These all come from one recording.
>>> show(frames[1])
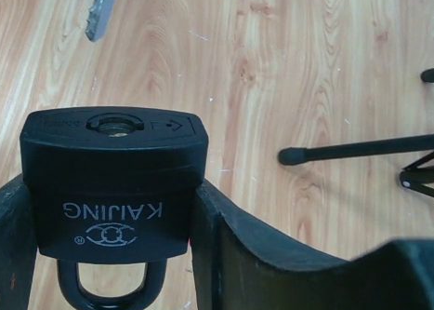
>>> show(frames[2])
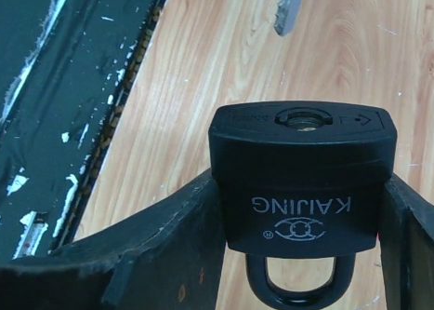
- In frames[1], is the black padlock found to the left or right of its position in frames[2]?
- Left.
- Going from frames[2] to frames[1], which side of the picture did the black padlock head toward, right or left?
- Left.
